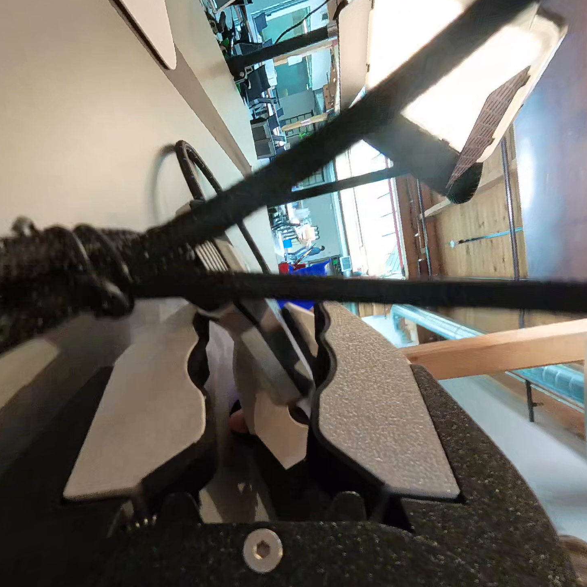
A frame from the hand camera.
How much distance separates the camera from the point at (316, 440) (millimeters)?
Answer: 69
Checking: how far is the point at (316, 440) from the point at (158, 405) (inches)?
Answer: 1.5
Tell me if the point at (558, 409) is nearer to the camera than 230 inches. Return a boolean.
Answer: true
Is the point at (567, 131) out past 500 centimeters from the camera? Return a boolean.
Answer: false
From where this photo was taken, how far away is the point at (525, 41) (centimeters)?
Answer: 44.5
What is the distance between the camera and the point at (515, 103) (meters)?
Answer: 0.513
